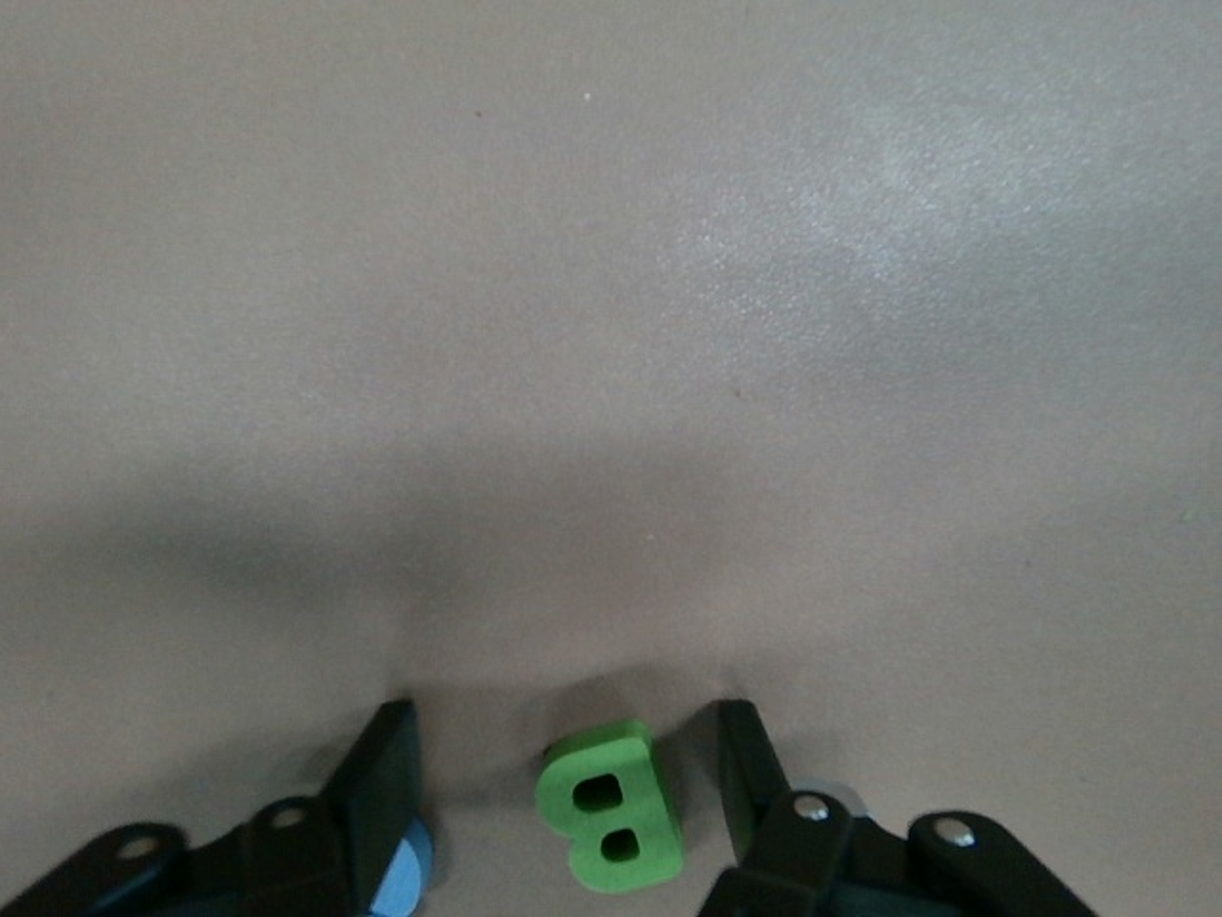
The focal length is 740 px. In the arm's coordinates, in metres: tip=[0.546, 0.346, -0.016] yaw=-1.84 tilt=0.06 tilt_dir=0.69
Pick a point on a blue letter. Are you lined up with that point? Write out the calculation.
Blue letter: at (401, 875)
Going straight down, the gripper lands at: (566, 730)
Offset right in the picture ≈ -0.032 m
Offset up in the picture ≈ -0.022 m
Picture right, in the arm's axes = (cos(yaw), sin(yaw)) = (cos(-1.84), sin(-1.84)) = (-0.266, -0.964)
Picture up, in the arm's axes = (-sin(yaw), cos(yaw)) = (0.964, -0.266)
Move = offset right × picture right + offset up × picture up = -0.032 × (-0.266, -0.964) + (-0.022) × (0.964, -0.266) = (-0.013, 0.037) m
New position = tip + move = (0.546, 0.346) + (-0.013, 0.037) = (0.533, 0.383) m
Length of the move = √((-0.013)² + 0.037²) = 0.039 m
Lined up (within 0.02 m)? 0.039 ≥ 0.02, so no
